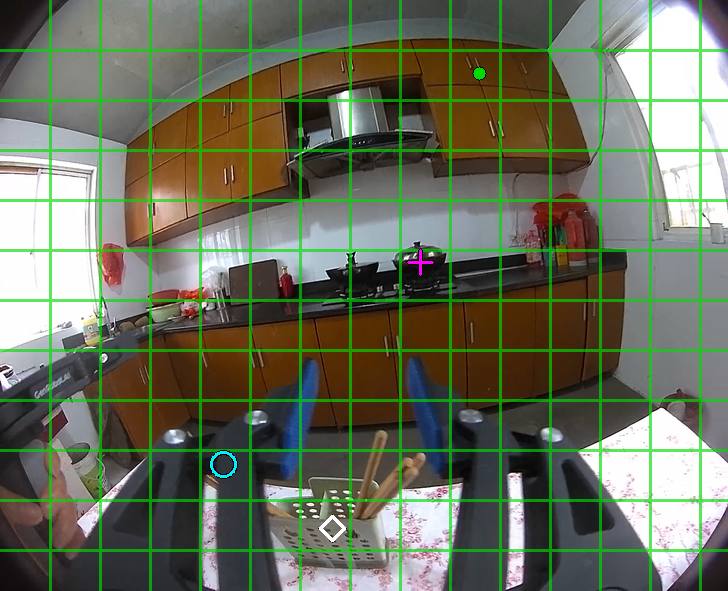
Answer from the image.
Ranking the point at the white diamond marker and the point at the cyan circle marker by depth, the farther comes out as the point at the white diamond marker.
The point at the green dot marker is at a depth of 1.2 m.
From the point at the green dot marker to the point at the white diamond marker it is 2.1 m.
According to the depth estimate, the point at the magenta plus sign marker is 1.4 m from the camera.
